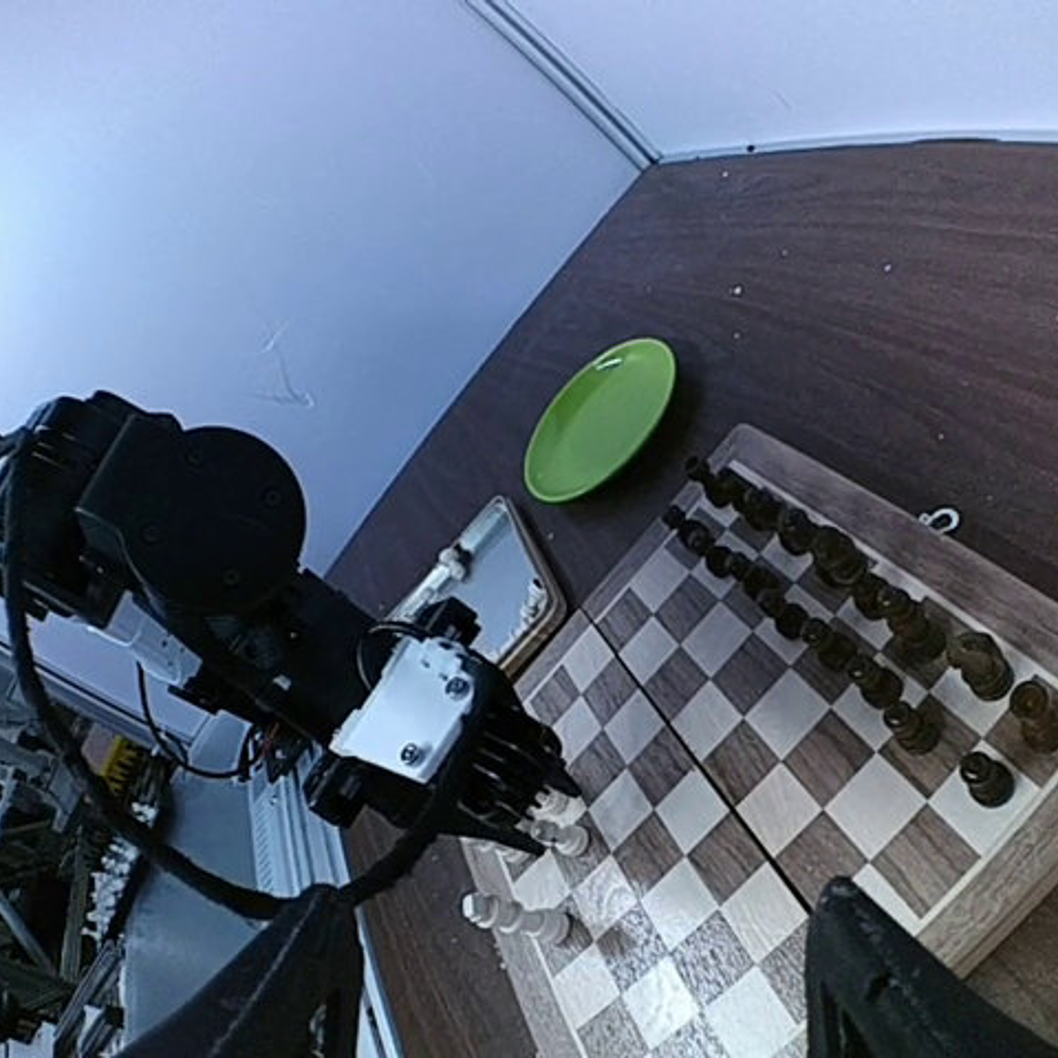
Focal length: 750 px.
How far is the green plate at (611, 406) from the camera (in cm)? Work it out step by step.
Physical span ≈ 15.0 cm
Edges: (530, 490), (668, 351)
Span in pixels = √((668 - 530)² + (490 - 351)²) = 196 px
Distance from the camera = focal length × physical span / span in pixels = 750 × 15.0 / 196 = 57.4 cm
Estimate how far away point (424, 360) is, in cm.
87.6
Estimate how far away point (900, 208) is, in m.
0.457
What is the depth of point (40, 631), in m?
0.804
